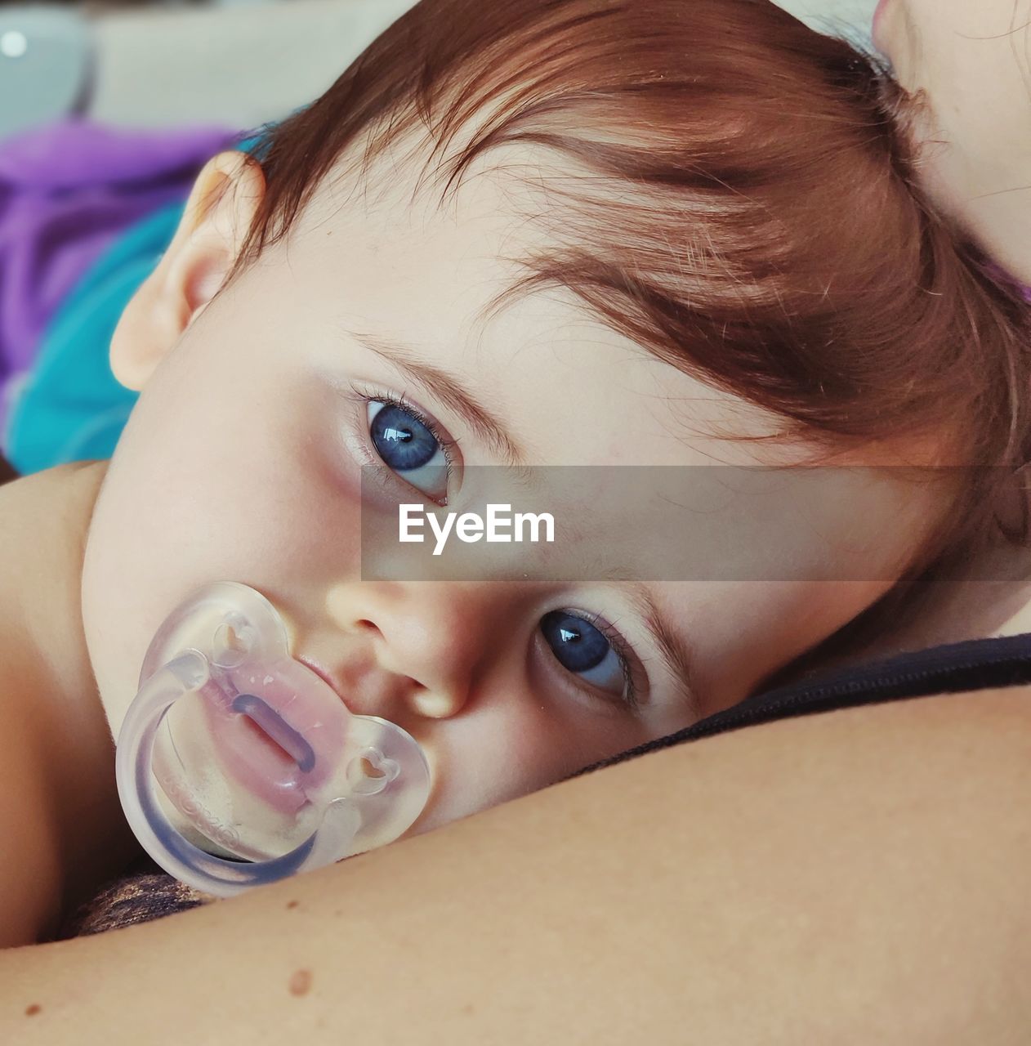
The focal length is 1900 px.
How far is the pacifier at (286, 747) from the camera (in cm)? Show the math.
Edge pixels: (164, 623), (393, 842)
True size ~ 4.6 cm
Apparent size = sqrt((393 - 164)**2 + (842 - 623)**2) = 317 px
Distance = focal length * true size / apparent size = 1900 * 4.6 / 317 = 27.6 cm
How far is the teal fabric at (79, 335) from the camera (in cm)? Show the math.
Edge pixels: (164, 207), (46, 469)
True size ~ 6.9 cm
Apparent size = sqrt((164 - 46)**2 + (469 - 207)**2) = 287 px
Distance = focal length * true size / apparent size = 1900 * 6.9 / 287 = 45.7 cm
